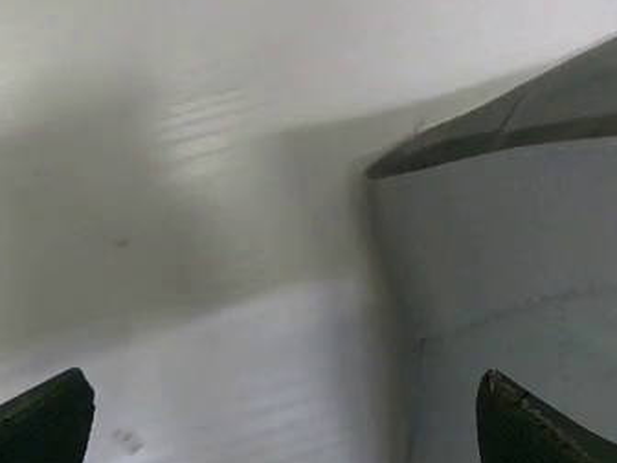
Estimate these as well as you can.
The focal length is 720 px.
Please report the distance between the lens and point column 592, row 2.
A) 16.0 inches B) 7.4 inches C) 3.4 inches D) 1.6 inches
B
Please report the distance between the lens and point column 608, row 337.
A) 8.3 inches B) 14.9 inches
A
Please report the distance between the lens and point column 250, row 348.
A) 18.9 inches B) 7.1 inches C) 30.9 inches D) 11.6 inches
B
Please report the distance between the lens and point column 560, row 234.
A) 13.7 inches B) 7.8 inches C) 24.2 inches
B
